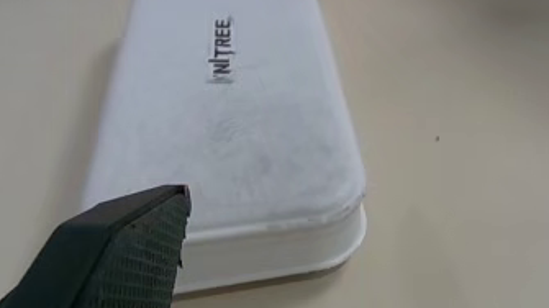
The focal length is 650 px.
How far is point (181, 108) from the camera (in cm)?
18.8
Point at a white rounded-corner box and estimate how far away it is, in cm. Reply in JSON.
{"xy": [223, 99], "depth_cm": 19.1}
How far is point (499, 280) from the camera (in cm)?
17.0
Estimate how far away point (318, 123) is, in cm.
18.4
